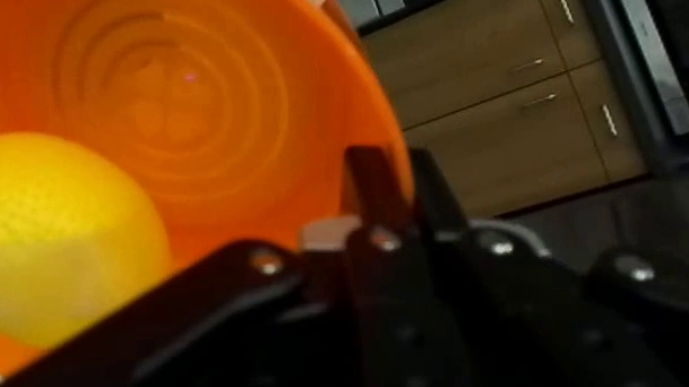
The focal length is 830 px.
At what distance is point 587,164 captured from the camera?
104.44 inches

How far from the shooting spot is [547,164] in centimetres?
271.4

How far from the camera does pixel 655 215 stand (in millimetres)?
2473

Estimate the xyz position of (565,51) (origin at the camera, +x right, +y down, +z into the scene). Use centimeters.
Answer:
(68.7, -45.1, 267.9)

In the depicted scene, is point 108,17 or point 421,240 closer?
point 421,240

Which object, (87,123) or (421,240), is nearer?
(421,240)

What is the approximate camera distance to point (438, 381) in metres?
0.093

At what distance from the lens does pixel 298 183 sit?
0.631ft

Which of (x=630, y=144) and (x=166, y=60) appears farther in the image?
(x=630, y=144)

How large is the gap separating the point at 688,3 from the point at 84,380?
2774 mm

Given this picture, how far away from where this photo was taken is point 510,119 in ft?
9.099

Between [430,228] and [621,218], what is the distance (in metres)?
2.510

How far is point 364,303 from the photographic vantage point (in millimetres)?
105

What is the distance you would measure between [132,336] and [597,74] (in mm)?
2681

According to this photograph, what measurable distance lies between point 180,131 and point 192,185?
0.013 meters

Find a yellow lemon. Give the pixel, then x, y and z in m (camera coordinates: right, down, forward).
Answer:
(41, 233), at (-0.062, 0.008, 0.167)

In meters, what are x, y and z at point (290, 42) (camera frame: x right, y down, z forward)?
(-0.012, -0.032, 0.174)

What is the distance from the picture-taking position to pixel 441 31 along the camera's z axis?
290.0 cm
